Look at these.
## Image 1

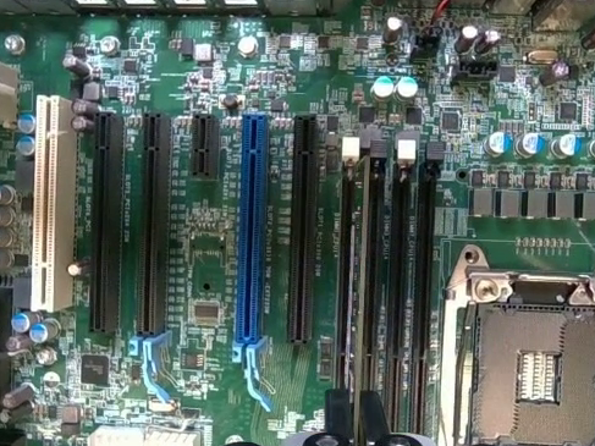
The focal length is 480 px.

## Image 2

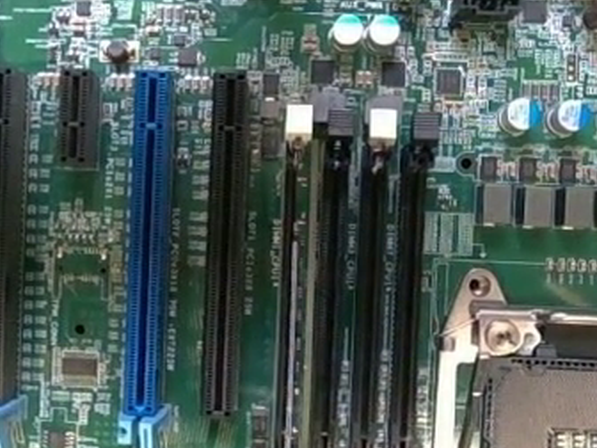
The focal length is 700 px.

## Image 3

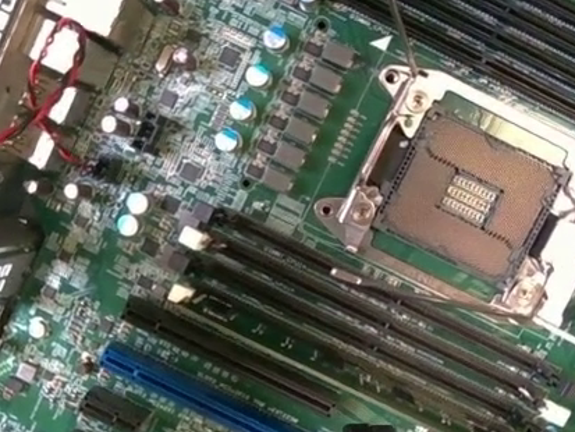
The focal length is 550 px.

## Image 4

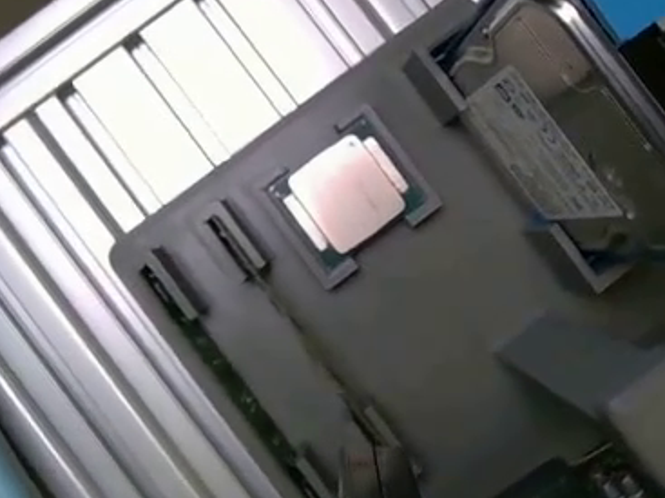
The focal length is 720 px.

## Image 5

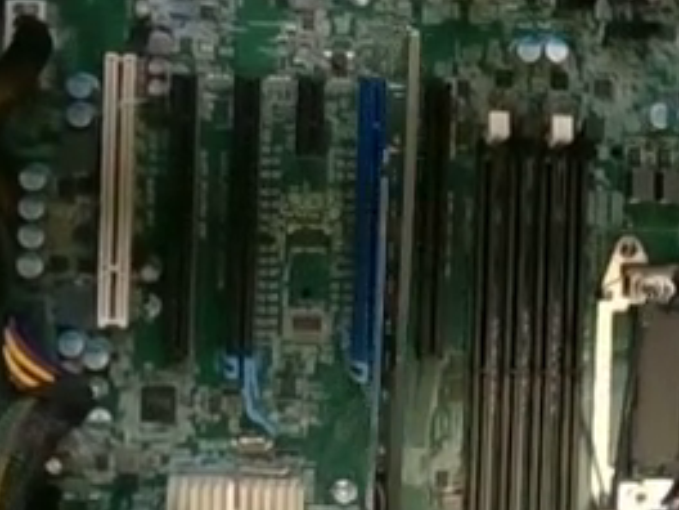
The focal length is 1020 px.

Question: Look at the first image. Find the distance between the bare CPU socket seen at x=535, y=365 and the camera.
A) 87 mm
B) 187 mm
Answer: B

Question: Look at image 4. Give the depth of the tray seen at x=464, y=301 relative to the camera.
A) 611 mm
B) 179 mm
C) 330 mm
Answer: C

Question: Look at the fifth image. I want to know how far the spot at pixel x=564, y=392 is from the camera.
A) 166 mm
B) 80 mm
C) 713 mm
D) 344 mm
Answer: D

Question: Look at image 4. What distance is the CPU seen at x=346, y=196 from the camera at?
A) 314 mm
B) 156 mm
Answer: A

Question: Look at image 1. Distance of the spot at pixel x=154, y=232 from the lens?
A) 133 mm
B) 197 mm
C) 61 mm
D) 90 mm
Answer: B

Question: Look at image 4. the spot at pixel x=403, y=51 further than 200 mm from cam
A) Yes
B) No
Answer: A

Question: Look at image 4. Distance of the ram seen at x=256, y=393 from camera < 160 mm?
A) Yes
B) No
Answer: B

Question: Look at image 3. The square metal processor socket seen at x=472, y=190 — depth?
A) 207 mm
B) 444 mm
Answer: A

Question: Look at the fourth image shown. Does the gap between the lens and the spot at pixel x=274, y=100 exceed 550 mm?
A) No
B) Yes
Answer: A

